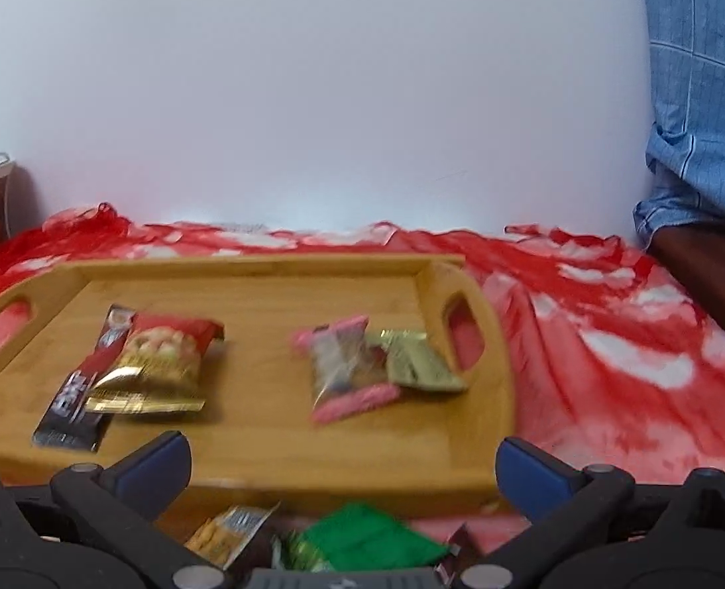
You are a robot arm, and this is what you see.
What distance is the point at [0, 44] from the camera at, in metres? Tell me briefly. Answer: In camera coordinates, the point at [0, 44] has a depth of 0.571 metres.
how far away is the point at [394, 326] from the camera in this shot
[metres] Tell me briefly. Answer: The point at [394, 326] sits 0.341 metres from the camera.
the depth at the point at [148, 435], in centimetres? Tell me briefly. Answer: In camera coordinates, the point at [148, 435] has a depth of 23.4 centimetres.
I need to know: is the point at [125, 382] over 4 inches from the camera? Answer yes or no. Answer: Yes
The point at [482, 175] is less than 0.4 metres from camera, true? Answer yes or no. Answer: No
